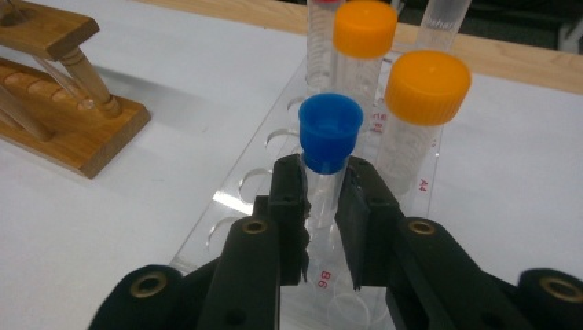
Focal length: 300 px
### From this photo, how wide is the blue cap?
0.5 inches

